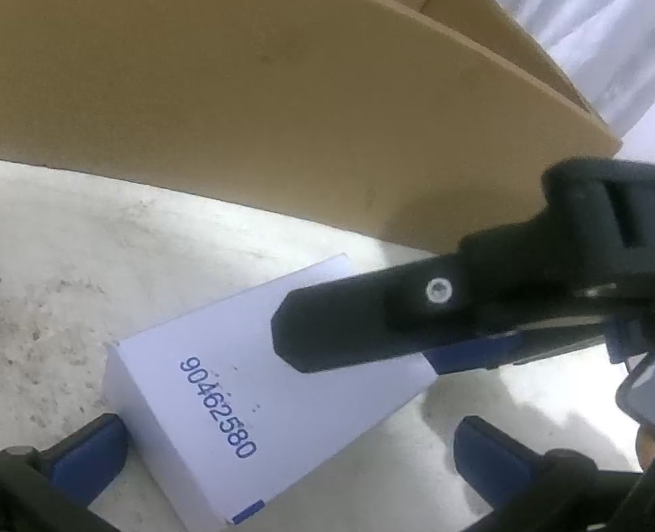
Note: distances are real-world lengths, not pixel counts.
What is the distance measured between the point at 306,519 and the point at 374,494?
3.0 centimetres

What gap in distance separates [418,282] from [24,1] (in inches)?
6.44

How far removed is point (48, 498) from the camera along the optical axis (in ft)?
0.231

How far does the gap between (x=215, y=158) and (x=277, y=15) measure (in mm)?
73

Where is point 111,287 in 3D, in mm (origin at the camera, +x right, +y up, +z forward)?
(-81, -7, 178)

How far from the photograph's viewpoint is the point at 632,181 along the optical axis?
6.6 cm

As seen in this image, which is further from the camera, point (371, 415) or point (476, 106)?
point (476, 106)

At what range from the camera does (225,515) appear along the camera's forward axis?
112 mm

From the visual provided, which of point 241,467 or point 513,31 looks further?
point 513,31

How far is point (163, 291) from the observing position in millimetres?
189

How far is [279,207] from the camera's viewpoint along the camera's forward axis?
0.244 m

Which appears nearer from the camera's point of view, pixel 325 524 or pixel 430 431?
pixel 325 524

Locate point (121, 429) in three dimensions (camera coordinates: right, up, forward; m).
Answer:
(-0.057, -0.045, 0.127)

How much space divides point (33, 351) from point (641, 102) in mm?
963

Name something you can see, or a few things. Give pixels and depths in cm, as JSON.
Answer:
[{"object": "white box", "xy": [260, 384], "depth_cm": 13.7}, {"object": "open cardboard box", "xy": [165, 60], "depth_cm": 17.2}]

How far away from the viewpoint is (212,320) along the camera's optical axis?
14.2 cm

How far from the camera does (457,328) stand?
0.094m

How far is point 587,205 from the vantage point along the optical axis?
0.065 m
